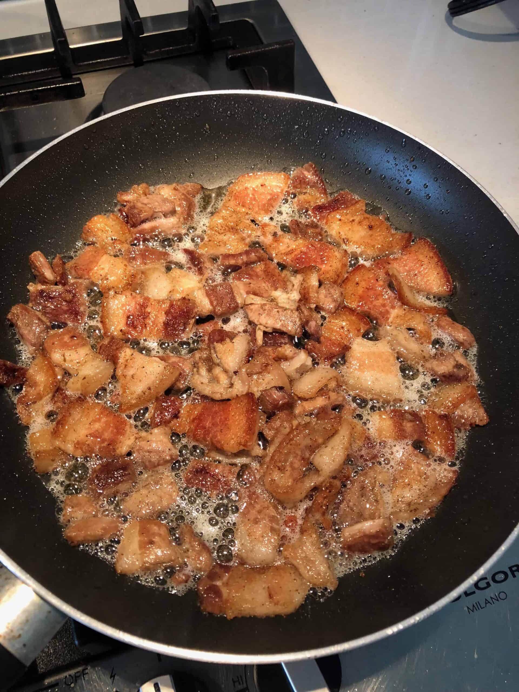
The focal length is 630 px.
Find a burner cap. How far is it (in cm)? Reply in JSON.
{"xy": [149, 84], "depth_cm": 45.3}
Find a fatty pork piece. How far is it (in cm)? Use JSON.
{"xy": [252, 590], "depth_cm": 30.1}
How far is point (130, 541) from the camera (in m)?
0.32
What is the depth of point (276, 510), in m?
0.33
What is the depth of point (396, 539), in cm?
32.9
